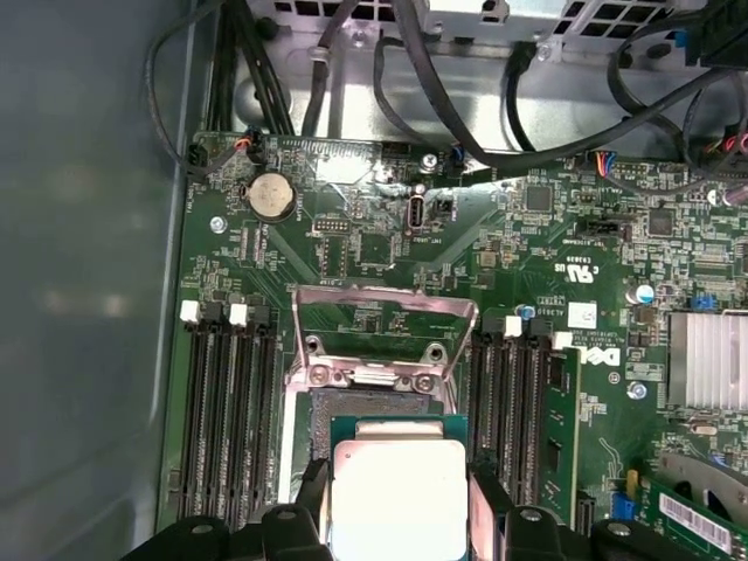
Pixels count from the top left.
Tell me the width of the coin battery seen at (271,196) in the real world. In centimeters, please. Leave out the unit. 2.2
The motherboard seen at (350,251) — depth, in centimeters? Leave out the unit. 21.2
The metal load plate seen at (386,318) or the cpu seen at (397,499): which one is nearer the camera? cpu
